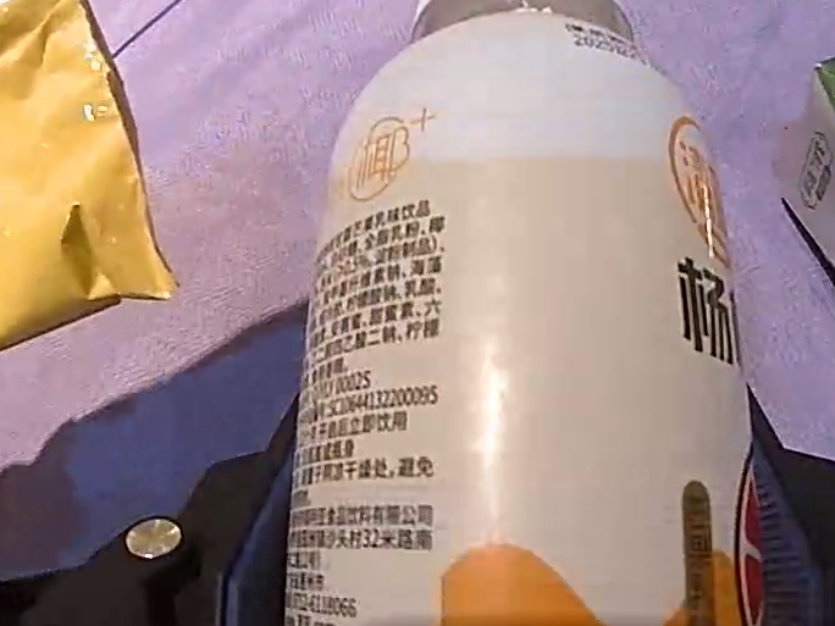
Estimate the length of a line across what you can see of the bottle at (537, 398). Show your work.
Real span ~ 5.4 cm
Edges: (299, 398), (748, 398)
Apparent span = 748 - 299 = 449 px
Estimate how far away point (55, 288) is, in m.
0.084
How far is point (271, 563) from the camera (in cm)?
7.9
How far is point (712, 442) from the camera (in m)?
0.078
